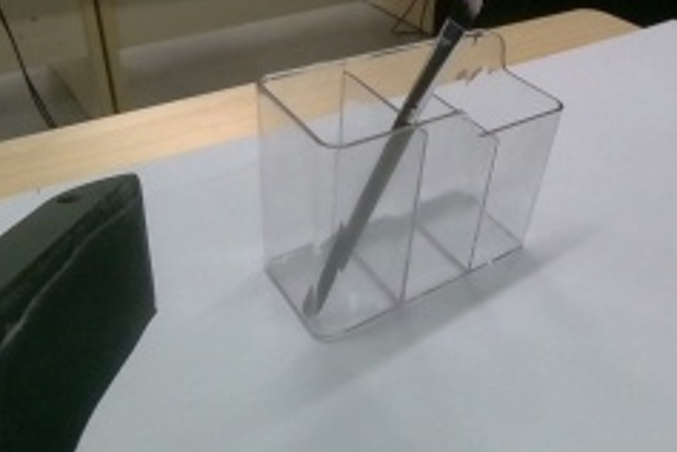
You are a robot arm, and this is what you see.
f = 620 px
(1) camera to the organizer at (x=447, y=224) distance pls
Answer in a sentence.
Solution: Relative to the camera, the organizer at (x=447, y=224) sits at a depth of 27.0 cm.
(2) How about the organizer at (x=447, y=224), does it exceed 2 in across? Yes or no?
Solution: yes
